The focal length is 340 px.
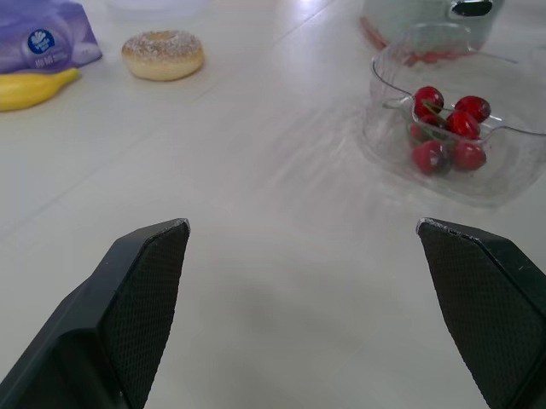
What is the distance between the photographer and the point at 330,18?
51.7 cm

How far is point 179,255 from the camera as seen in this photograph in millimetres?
91

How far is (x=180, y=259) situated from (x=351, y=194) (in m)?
0.197

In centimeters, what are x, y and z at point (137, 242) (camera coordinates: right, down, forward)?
(-3.1, 0.8, 7.5)

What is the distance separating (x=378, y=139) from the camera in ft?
1.024

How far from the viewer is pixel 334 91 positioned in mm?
368

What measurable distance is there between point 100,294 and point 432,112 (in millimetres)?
332

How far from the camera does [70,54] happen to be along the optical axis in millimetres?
388

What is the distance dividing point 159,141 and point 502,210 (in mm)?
294

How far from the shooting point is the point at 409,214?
0.833ft

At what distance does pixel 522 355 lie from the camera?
2.38 inches

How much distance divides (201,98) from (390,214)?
23.1 centimetres

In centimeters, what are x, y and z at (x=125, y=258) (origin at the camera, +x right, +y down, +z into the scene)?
(-3.1, 1.1, 6.9)

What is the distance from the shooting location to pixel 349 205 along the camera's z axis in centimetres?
25.9

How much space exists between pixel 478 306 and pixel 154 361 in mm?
72

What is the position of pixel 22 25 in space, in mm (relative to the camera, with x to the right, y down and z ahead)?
(-265, -188, 348)

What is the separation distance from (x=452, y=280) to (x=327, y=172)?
0.205 meters

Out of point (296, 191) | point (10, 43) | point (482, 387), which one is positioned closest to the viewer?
point (482, 387)

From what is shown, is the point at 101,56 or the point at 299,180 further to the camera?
the point at 101,56

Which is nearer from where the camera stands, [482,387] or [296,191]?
[482,387]

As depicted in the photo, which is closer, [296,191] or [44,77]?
[296,191]

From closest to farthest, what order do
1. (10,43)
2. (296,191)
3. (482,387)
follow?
(482,387), (296,191), (10,43)

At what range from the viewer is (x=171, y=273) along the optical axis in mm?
84
